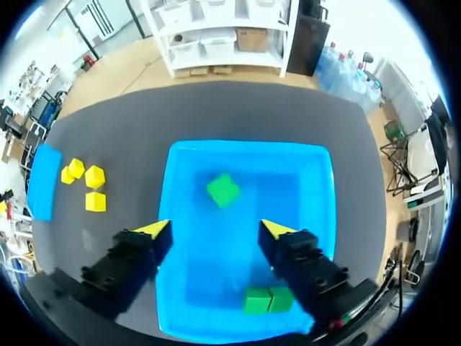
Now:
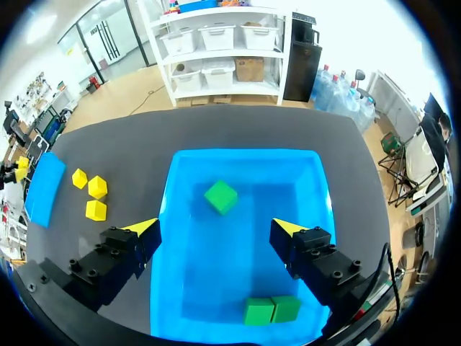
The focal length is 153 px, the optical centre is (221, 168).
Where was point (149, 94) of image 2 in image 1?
[146, 66]
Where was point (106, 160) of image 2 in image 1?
[102, 147]
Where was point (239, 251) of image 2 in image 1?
[240, 244]
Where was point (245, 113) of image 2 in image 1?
[249, 92]
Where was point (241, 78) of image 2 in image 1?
[243, 48]
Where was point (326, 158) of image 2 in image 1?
[333, 149]
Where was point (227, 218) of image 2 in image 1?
[228, 211]
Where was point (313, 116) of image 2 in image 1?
[319, 99]
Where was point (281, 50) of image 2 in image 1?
[286, 23]
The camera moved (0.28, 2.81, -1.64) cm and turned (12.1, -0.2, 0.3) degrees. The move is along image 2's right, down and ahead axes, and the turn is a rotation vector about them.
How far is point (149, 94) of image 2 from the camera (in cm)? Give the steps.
Same point in image 1: (146, 66)
Lens distortion: too large to triangulate
Depth by eye ≈ 170.7 cm
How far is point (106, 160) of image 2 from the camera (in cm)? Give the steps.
Same point in image 1: (102, 147)
Lens distortion: too large to triangulate
Depth by eye ≈ 27.8 cm
